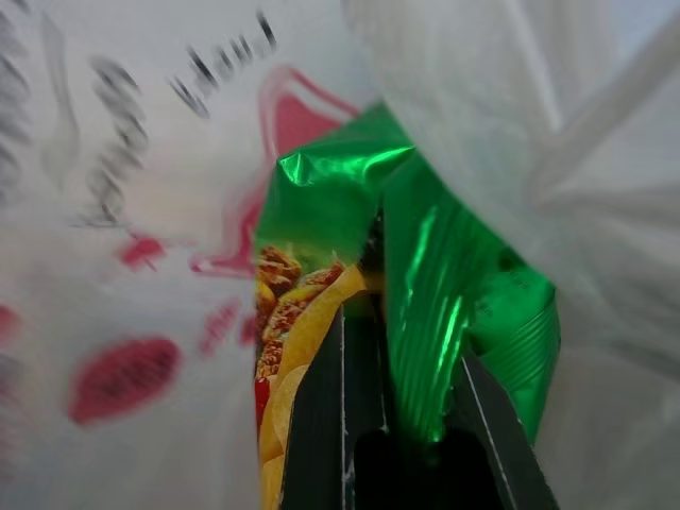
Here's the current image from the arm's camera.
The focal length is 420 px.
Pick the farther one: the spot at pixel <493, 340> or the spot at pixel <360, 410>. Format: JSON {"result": "spot at pixel <493, 340>"}
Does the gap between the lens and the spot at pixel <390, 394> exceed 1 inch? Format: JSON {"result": true}
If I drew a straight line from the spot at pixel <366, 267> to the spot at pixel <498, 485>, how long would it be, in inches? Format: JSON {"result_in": 2.0}
